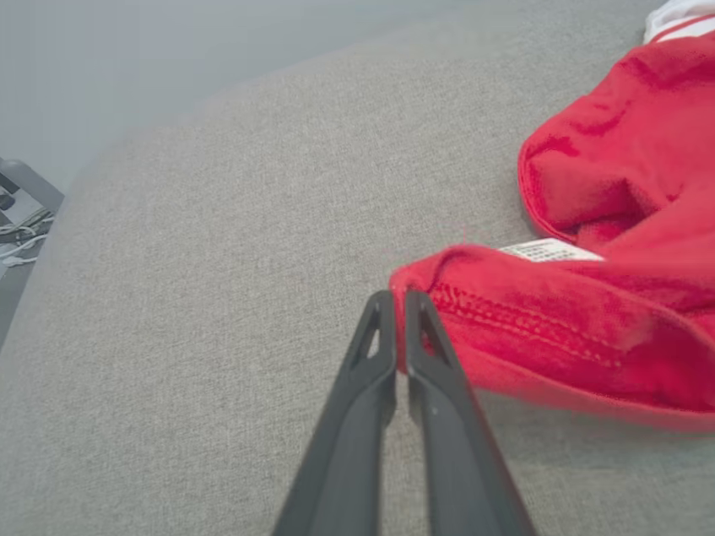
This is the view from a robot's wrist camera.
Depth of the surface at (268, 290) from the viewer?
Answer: 0.232 meters
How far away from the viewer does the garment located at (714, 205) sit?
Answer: 0.140 meters
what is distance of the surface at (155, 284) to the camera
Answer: 0.269 meters
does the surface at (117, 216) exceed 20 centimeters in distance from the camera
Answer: Yes
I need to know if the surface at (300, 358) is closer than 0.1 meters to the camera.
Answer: No
